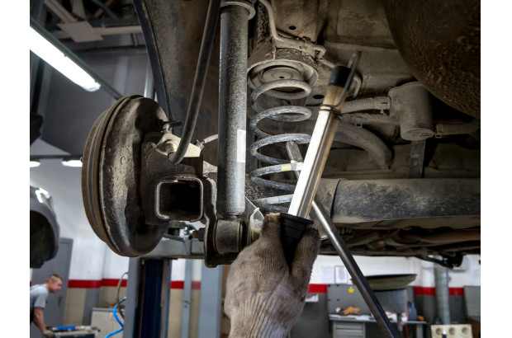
Query: Give me the width of the coil spring, please.
Options: 5.5 cm | 3.0 cm | 9.9 cm
Result: 9.9 cm
Query: What distance separates the rusty metal part near <120, 176> from the coil spring near <278, 138>?
Options: 199.5 cm | 57.4 cm | 107.0 cm | 30.8 cm
Result: 30.8 cm
Query: How long is the rusty metal part near <120, 176> from one end to the other?
Options: 93.0 cm | 24.7 cm | 47.9 cm
Result: 24.7 cm
Query: Tell me the distance from the viewpoint to the rusty metal part near <120, 176>.
Options: 99.7 cm | 163.1 cm
Result: 99.7 cm
